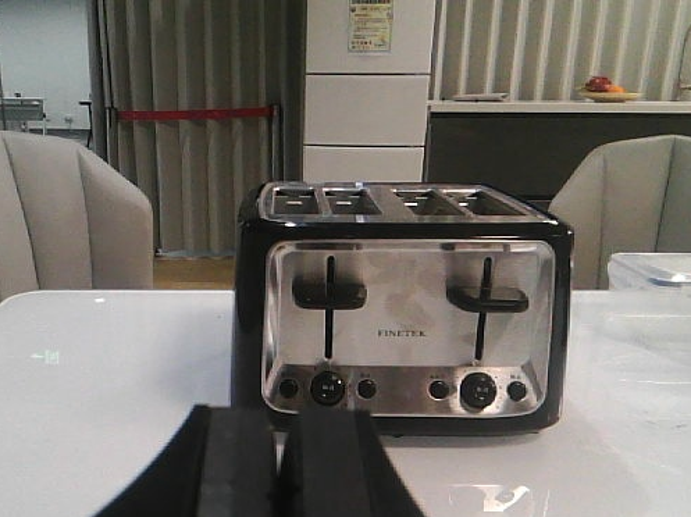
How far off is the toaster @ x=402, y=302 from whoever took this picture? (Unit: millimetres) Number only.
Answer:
507
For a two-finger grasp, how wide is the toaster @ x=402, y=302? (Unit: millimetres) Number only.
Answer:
247
